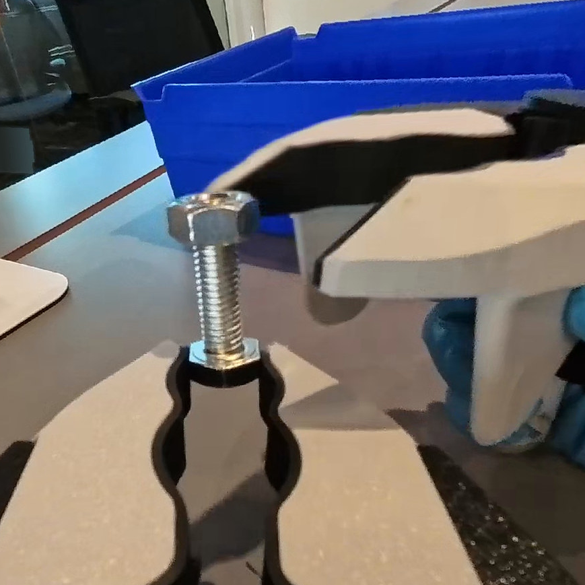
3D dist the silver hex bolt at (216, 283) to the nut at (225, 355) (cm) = 1.7
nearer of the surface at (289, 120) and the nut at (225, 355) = nut at (225, 355)
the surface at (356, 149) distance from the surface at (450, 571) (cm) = 9.8
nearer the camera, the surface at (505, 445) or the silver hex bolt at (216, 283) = silver hex bolt at (216, 283)
